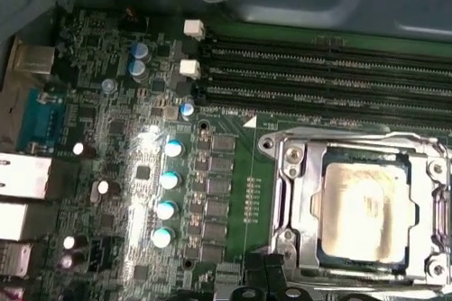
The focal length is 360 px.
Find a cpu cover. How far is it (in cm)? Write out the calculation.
Position in the image: (300, 183)
Edge pixels: (274, 208), (448, 217)
Span in pixels = √((448 − 274)² + (217 − 208)²) = 174 px
Physical span ≈ 8.2 cm
Depth = focal length × physical span ÷ span in pixels = 360 × 8.2 ÷ 174 = 17.0 cm
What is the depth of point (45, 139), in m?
0.17
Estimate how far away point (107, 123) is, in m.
0.18
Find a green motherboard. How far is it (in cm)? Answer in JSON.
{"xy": [116, 138], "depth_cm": 17.6}
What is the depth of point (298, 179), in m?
0.17
